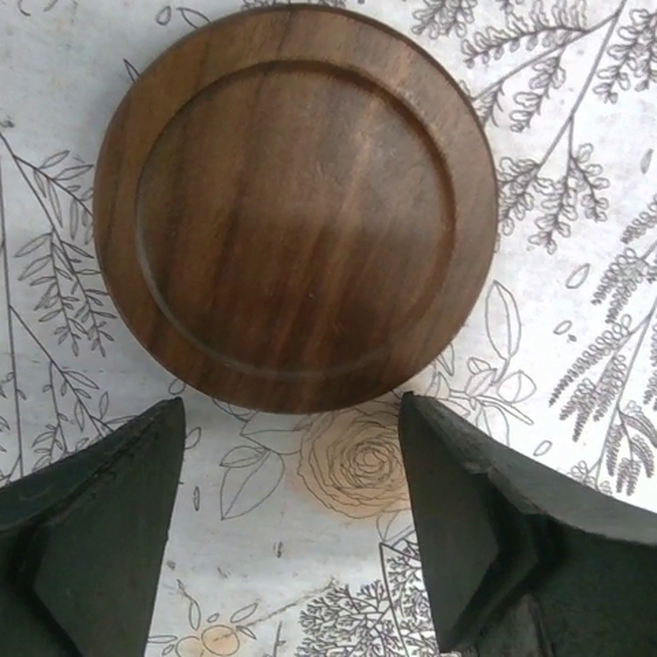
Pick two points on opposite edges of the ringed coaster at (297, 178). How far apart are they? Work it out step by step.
Physical span: about 8.7 cm
Edge pixels: (95, 214), (495, 204)
Span in the image = sqrt((495 - 95)^2 + (214 - 204)^2) = 400 px
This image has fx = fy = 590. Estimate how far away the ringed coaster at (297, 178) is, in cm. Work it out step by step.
Depth = focal length * physical span / span in the image = 590 * 8.7 / 400 = 12.8 cm
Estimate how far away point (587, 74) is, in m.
0.126
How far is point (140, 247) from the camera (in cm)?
13.1
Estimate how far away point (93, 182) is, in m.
0.125
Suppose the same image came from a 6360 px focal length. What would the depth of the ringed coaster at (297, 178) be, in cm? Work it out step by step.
Depth = focal length * physical span / span in the image = 6360 * 8.7 / 400 = 138.3 cm
